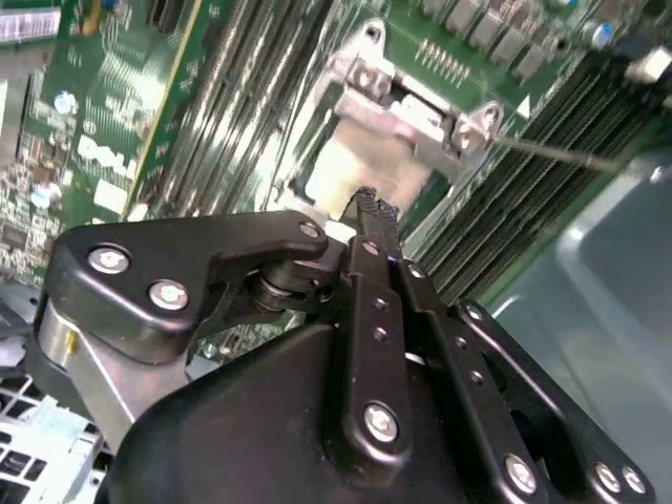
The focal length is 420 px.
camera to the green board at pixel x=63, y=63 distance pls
Approximately 15.8 cm.

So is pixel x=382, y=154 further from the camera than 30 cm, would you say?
No.

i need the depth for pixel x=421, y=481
Approximately 6.5 cm.

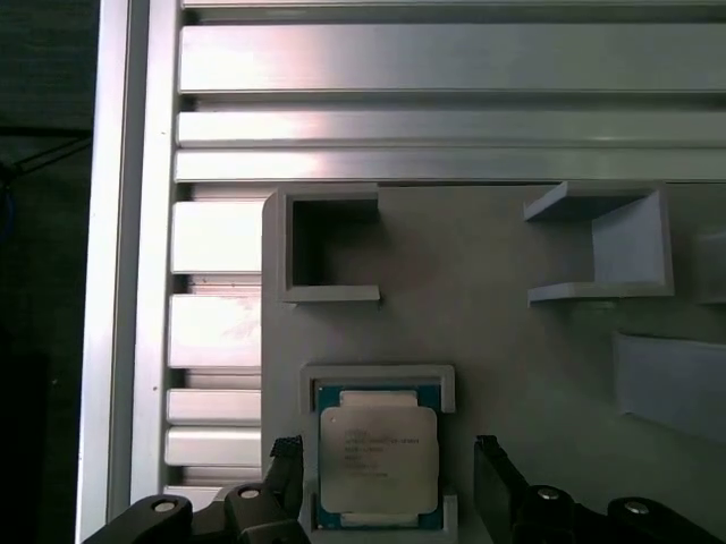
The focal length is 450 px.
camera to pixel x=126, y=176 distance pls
Approximately 19.6 cm.

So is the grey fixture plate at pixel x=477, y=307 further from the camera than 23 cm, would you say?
No.

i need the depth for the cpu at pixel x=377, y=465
Approximately 16.2 cm.

